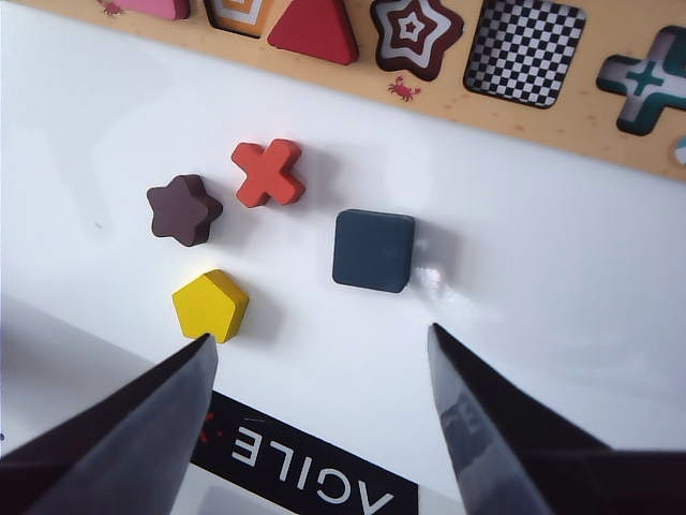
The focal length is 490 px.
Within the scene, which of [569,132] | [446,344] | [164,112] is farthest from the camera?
[164,112]

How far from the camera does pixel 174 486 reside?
0.09 m

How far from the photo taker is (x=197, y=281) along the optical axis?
0.23 m

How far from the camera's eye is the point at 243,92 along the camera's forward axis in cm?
21.7

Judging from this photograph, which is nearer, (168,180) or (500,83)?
(500,83)

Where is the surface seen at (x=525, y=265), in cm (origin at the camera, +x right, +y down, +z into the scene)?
(7.4, 0.4, 20.4)

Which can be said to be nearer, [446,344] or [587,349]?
[446,344]

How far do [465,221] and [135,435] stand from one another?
0.517ft

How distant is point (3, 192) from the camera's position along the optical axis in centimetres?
26.6

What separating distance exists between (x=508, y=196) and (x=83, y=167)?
20.7 cm

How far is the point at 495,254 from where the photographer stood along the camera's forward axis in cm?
20.6

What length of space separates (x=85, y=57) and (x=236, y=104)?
81 millimetres

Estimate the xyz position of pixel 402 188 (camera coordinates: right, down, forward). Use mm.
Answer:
(23, -29, 208)

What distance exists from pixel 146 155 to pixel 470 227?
0.16m

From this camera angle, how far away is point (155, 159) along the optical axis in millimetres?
236

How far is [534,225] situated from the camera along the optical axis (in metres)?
0.20

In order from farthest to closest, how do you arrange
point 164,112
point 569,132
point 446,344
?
point 164,112 → point 569,132 → point 446,344

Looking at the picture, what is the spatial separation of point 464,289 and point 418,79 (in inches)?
3.54

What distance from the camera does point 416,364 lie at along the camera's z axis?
0.756ft

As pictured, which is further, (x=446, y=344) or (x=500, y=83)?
(x=500, y=83)

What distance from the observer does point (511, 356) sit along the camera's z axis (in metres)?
0.22

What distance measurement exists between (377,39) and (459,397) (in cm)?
14.6

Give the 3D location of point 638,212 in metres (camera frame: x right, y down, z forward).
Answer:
(0.110, -0.016, 0.187)
